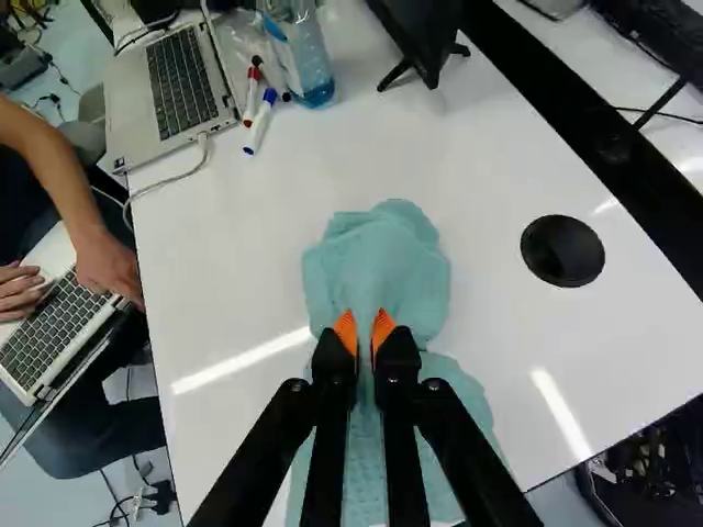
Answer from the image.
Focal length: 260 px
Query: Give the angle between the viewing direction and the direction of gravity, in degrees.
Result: 22
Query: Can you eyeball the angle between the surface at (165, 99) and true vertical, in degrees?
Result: 89
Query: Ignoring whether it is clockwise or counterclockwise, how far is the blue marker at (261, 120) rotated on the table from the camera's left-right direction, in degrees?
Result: 77
